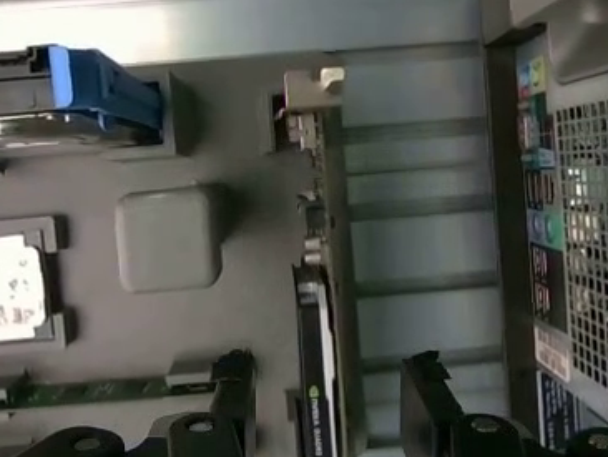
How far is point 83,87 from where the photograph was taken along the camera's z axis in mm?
171

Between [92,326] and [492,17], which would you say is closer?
[492,17]

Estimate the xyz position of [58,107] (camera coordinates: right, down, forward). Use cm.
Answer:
(-6.4, -3.2, 16.8)

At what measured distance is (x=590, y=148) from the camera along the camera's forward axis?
252mm

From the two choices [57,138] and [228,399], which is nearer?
[228,399]

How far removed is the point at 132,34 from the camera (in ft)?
1.061

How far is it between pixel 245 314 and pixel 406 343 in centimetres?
8.4

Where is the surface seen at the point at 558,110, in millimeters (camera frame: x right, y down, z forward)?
(107, -50, 273)

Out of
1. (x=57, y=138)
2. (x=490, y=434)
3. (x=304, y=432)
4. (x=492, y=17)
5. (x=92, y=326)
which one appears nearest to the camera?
(x=490, y=434)

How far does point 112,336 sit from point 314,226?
135 mm

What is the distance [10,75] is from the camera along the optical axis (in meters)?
0.175

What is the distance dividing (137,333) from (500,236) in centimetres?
18.7

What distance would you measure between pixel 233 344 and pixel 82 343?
0.076 meters

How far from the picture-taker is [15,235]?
313 mm

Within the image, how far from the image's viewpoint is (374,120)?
1.088ft

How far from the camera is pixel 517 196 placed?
0.320 meters

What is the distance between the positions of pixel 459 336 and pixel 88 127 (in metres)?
0.223

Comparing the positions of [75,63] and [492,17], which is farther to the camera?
[492,17]

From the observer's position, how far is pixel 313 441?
0.266 meters

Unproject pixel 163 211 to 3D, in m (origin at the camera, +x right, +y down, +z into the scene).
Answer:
(-0.040, -0.005, 0.188)

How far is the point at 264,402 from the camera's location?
0.339 meters

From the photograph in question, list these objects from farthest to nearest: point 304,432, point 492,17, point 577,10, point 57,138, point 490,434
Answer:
point 492,17
point 304,432
point 577,10
point 57,138
point 490,434

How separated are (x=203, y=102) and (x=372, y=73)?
87 mm
